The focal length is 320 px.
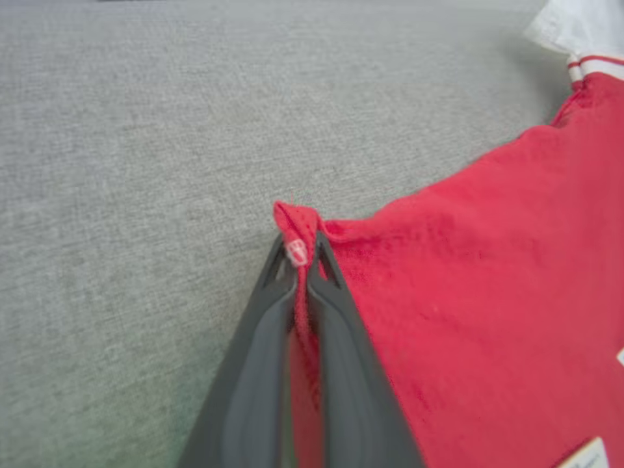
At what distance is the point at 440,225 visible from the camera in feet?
0.425

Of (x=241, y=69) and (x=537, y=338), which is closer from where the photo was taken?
(x=537, y=338)

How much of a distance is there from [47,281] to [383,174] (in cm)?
12.7

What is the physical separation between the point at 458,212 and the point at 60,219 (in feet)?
0.476

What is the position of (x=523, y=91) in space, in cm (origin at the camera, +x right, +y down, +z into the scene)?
(14.6, -9.8, 22.1)

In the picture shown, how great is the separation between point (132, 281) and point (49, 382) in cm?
3.2

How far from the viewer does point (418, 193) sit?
0.463 feet

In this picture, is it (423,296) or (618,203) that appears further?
(618,203)

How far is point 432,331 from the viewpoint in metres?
0.110

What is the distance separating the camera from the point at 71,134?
0.106 meters

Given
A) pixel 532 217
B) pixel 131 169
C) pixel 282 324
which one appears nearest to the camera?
pixel 282 324

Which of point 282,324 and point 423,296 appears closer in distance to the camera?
point 282,324

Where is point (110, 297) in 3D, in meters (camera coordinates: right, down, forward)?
(-0.058, 0.018, 0.088)

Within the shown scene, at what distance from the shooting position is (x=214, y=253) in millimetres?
103

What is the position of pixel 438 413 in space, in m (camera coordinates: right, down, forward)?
(0.038, 0.054, 0.098)

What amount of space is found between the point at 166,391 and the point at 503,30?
0.356 metres

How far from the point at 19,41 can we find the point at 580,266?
26.6 cm

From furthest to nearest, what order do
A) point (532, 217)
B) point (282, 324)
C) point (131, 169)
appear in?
point (532, 217) → point (131, 169) → point (282, 324)

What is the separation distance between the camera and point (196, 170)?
0.114m

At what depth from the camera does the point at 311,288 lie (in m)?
0.082

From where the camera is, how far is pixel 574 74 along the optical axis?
212 mm

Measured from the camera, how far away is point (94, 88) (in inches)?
4.68

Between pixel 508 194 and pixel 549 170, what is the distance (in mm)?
37
